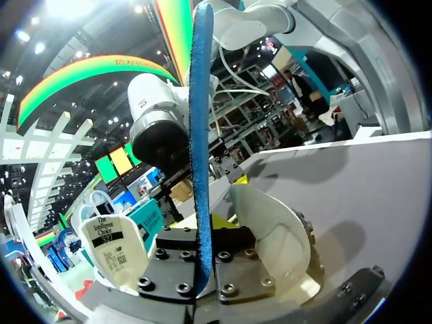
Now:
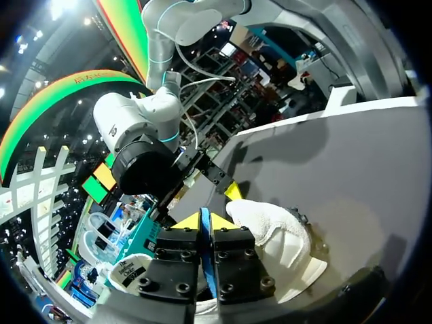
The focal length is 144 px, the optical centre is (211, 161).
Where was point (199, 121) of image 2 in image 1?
[225, 133]
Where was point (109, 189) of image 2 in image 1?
[120, 173]
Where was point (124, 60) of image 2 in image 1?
[167, 56]
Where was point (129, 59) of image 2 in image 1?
[172, 56]
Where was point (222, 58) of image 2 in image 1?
[261, 77]
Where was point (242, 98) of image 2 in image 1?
[272, 122]
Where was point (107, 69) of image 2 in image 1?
[149, 60]
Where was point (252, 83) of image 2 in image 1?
[284, 109]
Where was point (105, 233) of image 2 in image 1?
[103, 212]
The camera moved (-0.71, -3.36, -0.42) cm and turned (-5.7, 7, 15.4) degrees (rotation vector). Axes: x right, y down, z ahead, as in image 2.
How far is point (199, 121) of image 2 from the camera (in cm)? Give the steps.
In image 1: (225, 133)
Lens distortion: small
Without the rotation = (225, 133) rotated by (5.7, -7, -15.4) degrees = (198, 118)
Parallax in y = 118 - 121 = -3 px, too small to triangulate
Depth ~ 224.1 cm
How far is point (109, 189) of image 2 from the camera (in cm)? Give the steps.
In image 1: (120, 173)
Lens distortion: too large to triangulate
Depth ~ 513.0 cm
